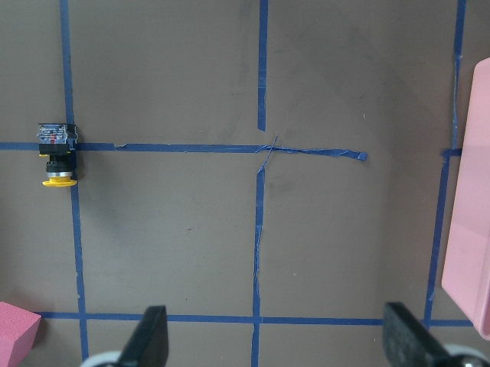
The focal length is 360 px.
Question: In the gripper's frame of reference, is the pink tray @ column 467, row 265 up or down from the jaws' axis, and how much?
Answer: down: 6.4 cm

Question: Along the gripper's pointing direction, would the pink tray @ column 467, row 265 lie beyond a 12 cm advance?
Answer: yes

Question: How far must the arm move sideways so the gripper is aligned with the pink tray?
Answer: right: 24.5 cm

